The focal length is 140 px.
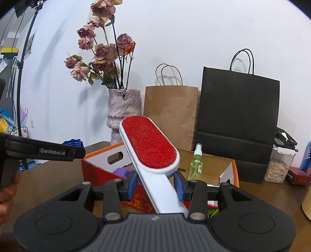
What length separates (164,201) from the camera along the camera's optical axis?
114 mm

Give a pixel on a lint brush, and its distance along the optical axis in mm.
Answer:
(150, 145), 164 mm

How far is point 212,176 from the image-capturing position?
40.0cm

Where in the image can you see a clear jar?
[279,165]

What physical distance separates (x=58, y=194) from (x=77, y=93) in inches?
26.77

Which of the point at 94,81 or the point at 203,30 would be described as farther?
the point at 94,81

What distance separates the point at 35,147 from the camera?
107 mm

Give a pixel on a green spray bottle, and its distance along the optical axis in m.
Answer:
[196,162], 0.358 m

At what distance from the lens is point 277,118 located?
1.013 feet

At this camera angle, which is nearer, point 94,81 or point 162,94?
point 162,94

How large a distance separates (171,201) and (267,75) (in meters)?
0.556

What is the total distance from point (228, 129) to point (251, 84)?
15.8cm

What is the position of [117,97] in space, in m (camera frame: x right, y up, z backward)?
(-0.138, 0.152, -0.484)

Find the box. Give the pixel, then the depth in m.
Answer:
(93,170), 0.280 m

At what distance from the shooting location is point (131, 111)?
0.509 metres

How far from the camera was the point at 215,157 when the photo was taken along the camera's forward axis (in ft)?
1.264

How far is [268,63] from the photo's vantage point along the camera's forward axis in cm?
35.8

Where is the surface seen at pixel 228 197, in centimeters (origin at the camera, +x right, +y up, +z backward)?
(4.1, -3.2, -7.0)

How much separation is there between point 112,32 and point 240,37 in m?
0.597

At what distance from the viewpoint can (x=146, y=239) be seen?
42 millimetres

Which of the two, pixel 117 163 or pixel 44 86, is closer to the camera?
pixel 117 163
